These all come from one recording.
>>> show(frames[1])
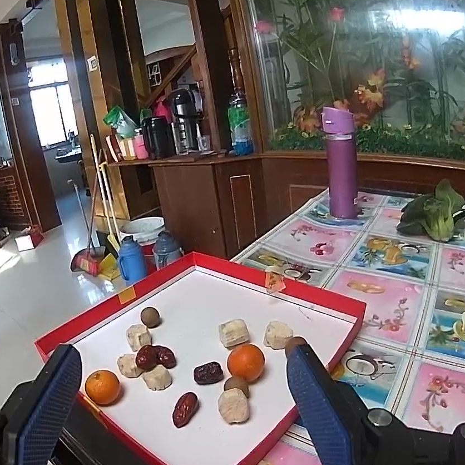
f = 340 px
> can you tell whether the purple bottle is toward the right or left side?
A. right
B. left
A
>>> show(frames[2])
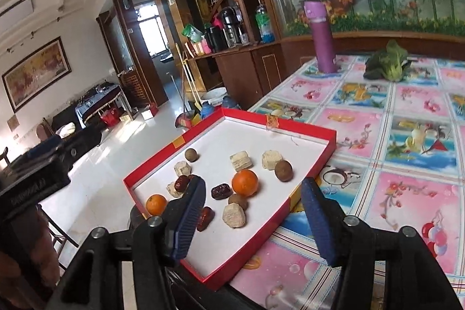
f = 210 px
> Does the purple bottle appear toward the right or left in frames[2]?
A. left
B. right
B
